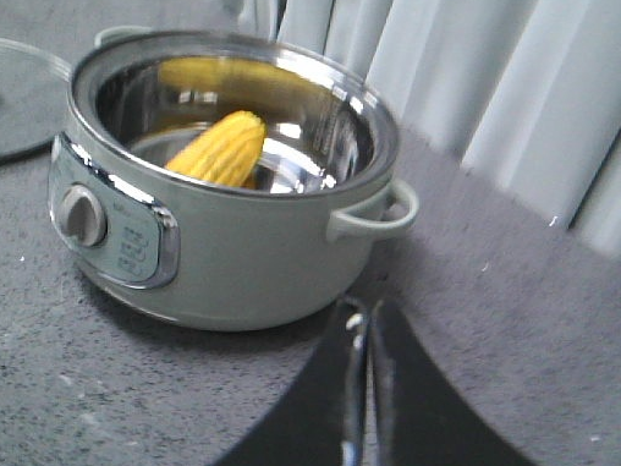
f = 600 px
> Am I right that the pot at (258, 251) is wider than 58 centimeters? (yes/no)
No
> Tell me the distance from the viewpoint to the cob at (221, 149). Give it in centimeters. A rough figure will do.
45 centimeters
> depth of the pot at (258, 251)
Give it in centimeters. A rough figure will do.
37 centimeters
